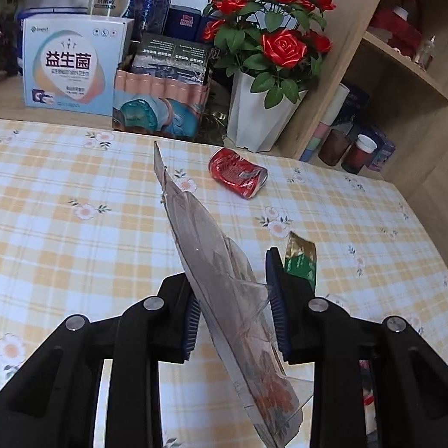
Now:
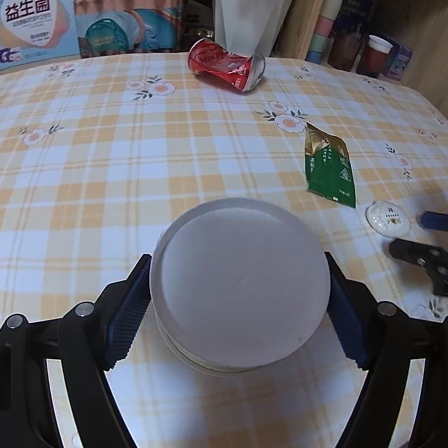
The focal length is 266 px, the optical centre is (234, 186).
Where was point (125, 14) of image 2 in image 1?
[159, 101]
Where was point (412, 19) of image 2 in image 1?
[401, 117]
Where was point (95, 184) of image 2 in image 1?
[143, 267]
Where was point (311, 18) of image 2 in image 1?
[310, 127]
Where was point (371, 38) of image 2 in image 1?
[359, 139]
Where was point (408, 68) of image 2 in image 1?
[389, 161]
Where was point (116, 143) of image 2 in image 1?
[155, 234]
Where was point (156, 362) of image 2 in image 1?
[186, 383]
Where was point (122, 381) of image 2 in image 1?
[165, 393]
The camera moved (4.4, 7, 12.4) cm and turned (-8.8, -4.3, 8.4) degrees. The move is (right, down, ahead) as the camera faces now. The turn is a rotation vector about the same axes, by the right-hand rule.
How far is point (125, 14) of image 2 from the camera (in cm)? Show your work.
Match in image 1: (159, 101)
Lens distortion: too large to triangulate
Estimated depth ≈ 36.0 cm
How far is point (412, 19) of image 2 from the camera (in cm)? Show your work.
Match in image 1: (401, 117)
Lens distortion: too large to triangulate
Estimated depth ≈ 54.4 cm
